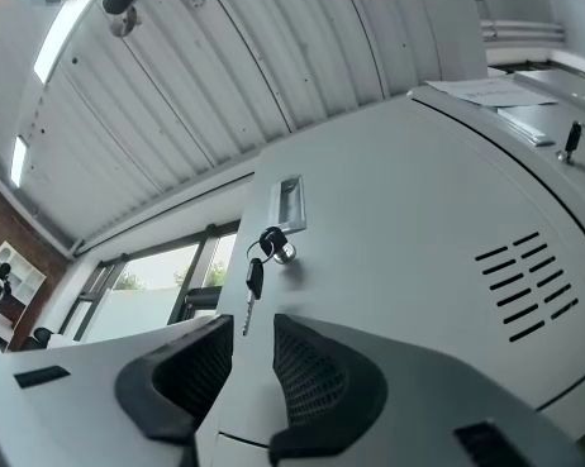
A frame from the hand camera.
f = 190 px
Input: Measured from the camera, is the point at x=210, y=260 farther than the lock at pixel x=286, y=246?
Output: Yep
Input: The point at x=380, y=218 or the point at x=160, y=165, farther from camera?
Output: The point at x=160, y=165
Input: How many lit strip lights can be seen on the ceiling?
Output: Two
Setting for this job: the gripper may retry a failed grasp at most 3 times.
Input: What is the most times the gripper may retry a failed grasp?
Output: 3 times
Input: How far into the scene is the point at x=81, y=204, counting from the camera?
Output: 5.6 feet
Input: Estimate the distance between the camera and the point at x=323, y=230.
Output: 0.6 feet
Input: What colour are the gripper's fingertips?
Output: Black
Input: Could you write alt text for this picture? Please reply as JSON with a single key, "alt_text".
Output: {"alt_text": "A robot gripper in front of a pale cabinet door with keys hanging from its lock, under a ribbed ceiling"}
